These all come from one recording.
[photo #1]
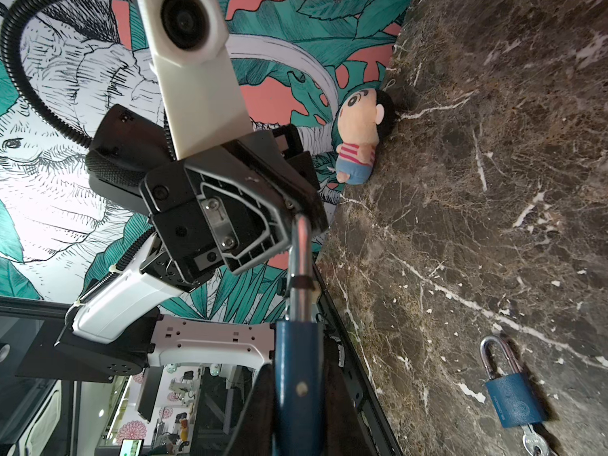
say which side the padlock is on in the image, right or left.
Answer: Right
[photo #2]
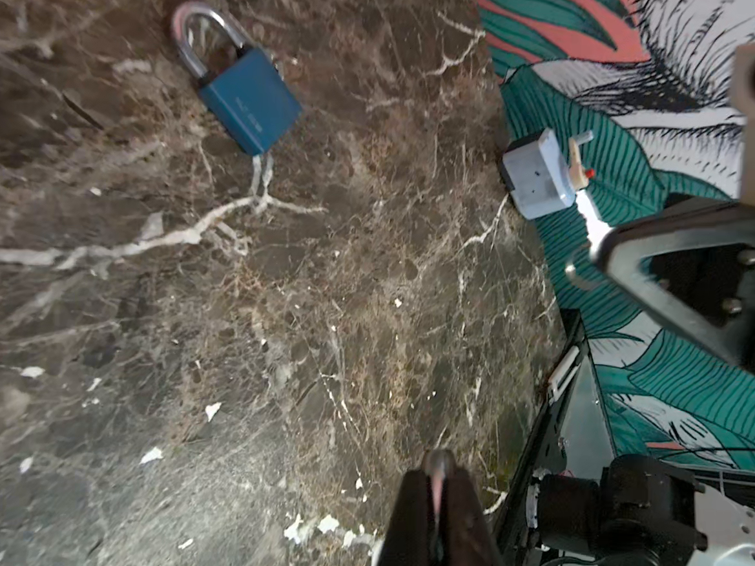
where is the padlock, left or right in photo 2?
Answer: Left
